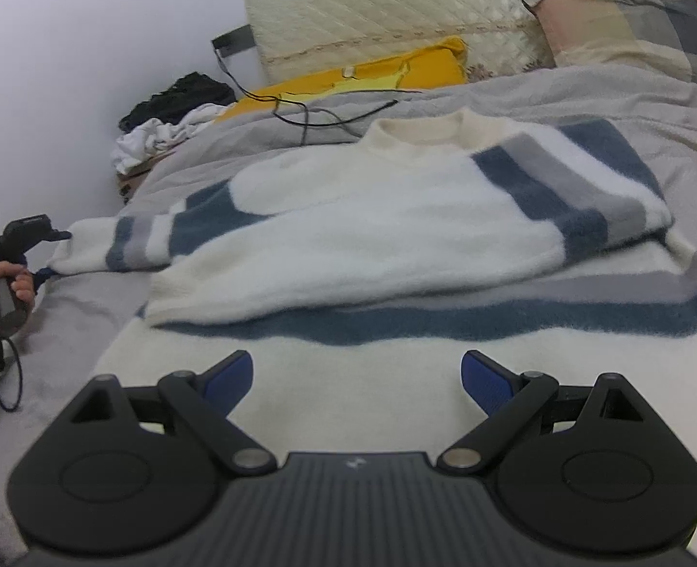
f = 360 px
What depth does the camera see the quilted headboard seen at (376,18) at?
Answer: 76.5 cm
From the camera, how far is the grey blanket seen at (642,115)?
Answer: 36.1 cm
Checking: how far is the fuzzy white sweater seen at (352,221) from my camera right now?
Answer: 27.4 cm
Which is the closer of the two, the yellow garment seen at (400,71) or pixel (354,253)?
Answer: Pixel (354,253)
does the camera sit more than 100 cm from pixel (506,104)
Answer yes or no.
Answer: No
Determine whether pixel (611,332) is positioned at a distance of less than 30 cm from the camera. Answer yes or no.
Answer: Yes
